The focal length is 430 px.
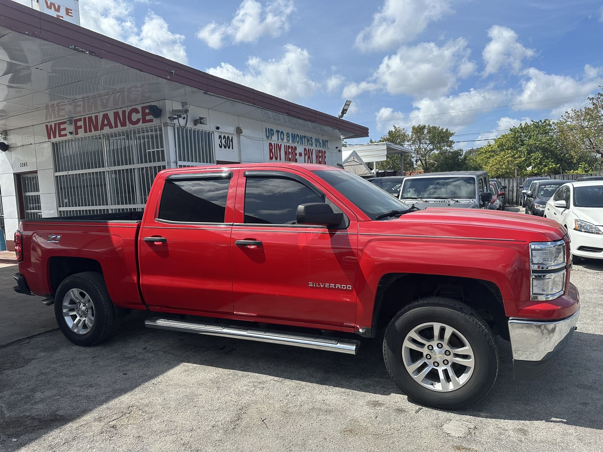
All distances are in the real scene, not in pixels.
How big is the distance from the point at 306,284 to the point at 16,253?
3.96m

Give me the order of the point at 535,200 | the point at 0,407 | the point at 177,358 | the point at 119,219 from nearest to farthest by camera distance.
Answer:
1. the point at 0,407
2. the point at 177,358
3. the point at 119,219
4. the point at 535,200

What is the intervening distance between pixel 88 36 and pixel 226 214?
4168mm

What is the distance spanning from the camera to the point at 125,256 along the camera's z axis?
15.1 feet

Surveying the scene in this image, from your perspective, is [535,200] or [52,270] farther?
[535,200]

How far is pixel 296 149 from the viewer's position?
46.9ft

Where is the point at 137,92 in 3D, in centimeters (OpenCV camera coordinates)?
(-332, -270, 863)

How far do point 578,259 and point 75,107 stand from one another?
11.7m

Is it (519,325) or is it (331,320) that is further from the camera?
(331,320)

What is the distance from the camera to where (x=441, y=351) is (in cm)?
337

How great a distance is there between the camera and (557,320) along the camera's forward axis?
122 inches

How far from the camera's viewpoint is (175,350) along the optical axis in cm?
479

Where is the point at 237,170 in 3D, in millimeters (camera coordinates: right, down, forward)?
(-640, -555, 4293)

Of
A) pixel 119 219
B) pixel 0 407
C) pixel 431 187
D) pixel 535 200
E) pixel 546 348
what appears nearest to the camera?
pixel 546 348

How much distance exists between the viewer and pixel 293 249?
12.4 ft

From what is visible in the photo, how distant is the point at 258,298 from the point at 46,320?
4.08 metres

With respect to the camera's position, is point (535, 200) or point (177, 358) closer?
point (177, 358)

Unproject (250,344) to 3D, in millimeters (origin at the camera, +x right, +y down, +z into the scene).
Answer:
(-584, 1363, 4879)

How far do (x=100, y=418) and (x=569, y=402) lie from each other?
3.77 meters

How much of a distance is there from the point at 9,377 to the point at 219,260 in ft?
8.12

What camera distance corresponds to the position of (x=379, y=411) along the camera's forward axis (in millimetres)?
3398

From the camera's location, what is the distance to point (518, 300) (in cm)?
311

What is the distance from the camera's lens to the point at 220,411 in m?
3.46
